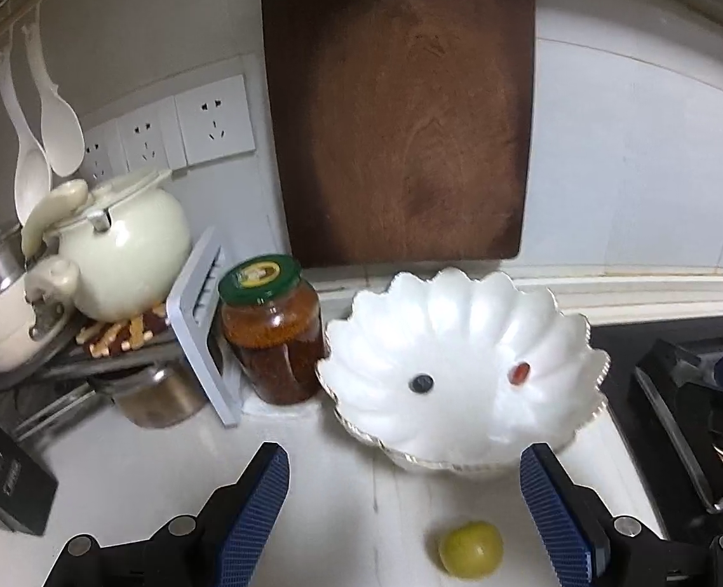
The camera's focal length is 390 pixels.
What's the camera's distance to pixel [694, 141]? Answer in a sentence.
Seen from the camera, pixel [694, 141] lies at a depth of 14.1 inches.

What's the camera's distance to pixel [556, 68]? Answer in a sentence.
Seen from the camera, pixel [556, 68] lies at a depth of 13.5 inches.

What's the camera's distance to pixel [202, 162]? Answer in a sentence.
Seen from the camera, pixel [202, 162] lies at a depth of 16.4 inches.

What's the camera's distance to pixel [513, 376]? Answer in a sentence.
Seen from the camera, pixel [513, 376] lies at a depth of 15.2 inches.

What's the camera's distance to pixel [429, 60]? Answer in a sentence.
Seen from the camera, pixel [429, 60] lies at a depth of 13.0 inches.

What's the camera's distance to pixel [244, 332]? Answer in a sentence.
Seen from the camera, pixel [244, 332] lies at a depth of 13.7 inches.

